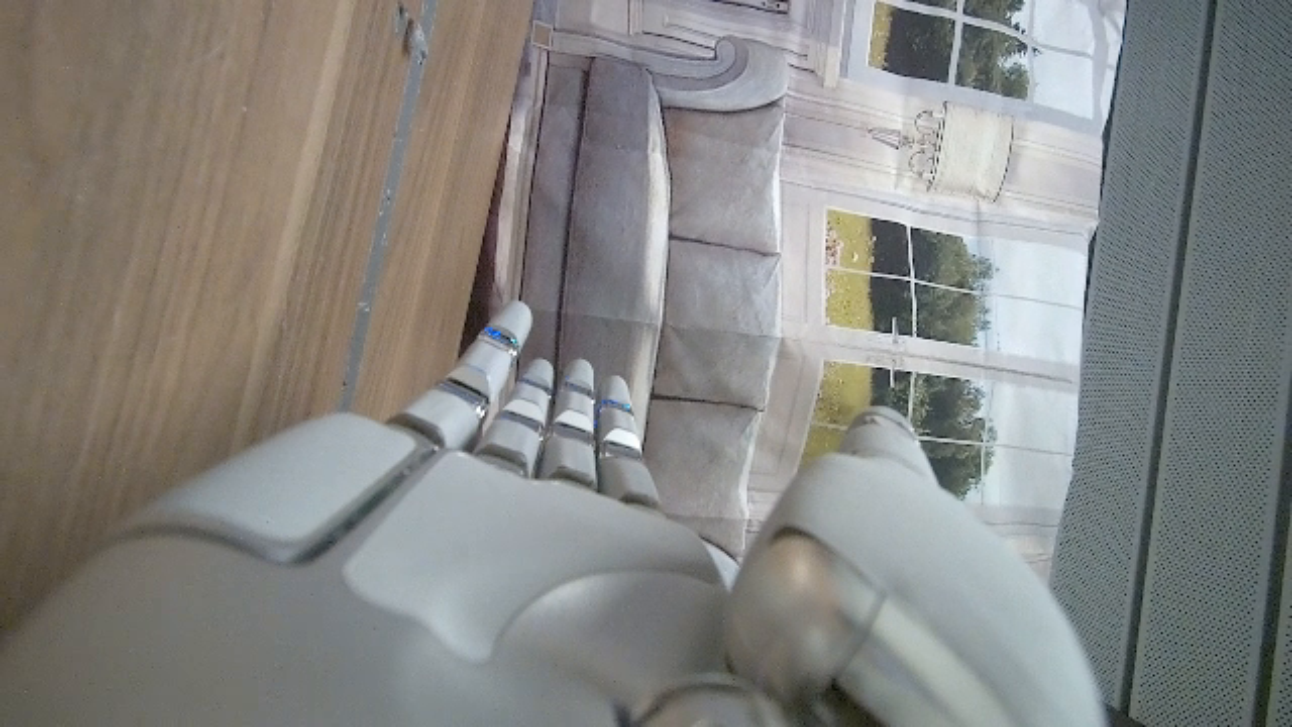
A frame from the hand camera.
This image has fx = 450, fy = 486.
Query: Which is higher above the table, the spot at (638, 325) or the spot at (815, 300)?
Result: the spot at (815, 300)
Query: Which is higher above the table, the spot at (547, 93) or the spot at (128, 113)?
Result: the spot at (547, 93)
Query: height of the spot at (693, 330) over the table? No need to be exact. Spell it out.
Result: twenty-seven centimetres
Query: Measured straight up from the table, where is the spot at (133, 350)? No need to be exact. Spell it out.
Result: zero centimetres
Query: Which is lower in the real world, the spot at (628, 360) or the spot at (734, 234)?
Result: the spot at (628, 360)
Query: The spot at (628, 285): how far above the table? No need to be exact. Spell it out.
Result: eighteen centimetres
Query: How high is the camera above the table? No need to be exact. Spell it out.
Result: thirteen centimetres
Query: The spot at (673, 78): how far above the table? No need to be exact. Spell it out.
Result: eighteen centimetres
